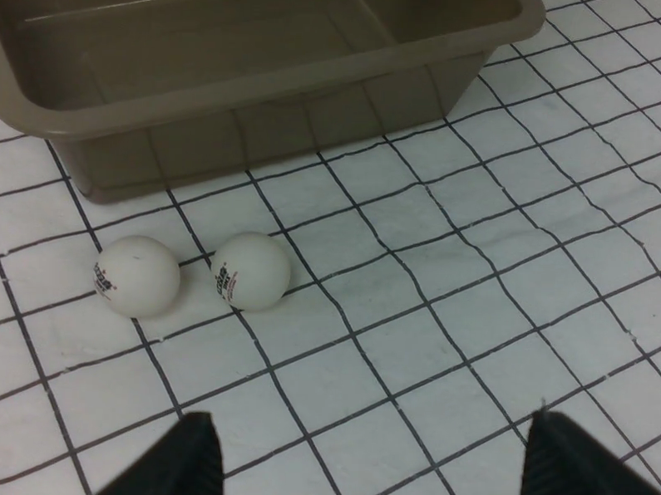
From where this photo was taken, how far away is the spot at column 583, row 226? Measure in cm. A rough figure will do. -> 47 cm
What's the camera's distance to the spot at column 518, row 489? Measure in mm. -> 353 mm
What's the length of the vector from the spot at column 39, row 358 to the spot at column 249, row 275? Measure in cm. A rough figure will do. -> 11 cm
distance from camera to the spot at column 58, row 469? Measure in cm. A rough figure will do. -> 33 cm
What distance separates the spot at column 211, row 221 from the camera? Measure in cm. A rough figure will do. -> 43 cm
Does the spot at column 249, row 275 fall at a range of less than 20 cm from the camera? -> No
